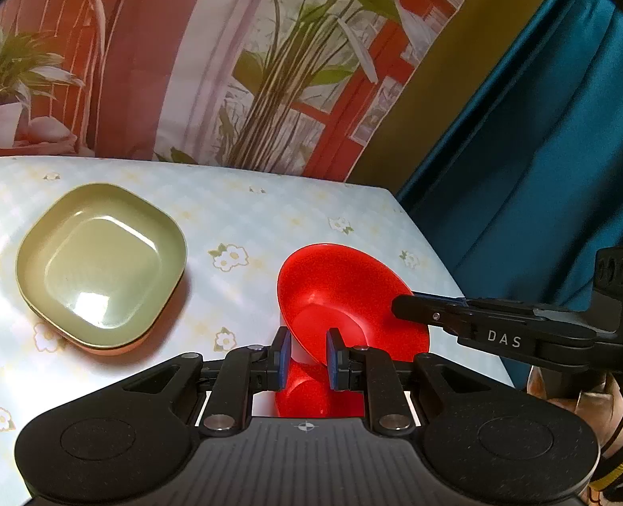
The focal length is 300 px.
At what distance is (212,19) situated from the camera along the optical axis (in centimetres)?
29.5

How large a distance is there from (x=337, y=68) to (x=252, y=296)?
14.62 inches

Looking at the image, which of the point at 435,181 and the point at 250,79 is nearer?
the point at 250,79

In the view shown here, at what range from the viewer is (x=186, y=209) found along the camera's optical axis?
0.336 m

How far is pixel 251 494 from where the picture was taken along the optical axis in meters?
0.038

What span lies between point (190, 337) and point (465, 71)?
0.720 metres

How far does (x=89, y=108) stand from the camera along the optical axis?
319 mm

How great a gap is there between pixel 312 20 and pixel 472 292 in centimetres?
52.0

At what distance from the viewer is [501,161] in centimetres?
45.8

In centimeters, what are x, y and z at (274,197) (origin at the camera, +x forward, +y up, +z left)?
(43.4, 8.2, 5.4)

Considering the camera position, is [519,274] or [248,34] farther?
[519,274]

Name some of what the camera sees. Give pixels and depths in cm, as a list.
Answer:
- lifted red bowl (345, 297): 21.3 cm
- worktop (253, 217): 37.9 cm

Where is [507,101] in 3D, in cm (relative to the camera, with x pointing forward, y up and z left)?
(52.6, 36.2, -46.3)

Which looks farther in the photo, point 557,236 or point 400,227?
point 400,227

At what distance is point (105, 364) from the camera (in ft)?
0.588

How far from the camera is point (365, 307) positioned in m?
0.210

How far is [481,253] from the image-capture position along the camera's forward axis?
1.536 feet

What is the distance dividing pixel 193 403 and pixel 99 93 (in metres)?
0.459
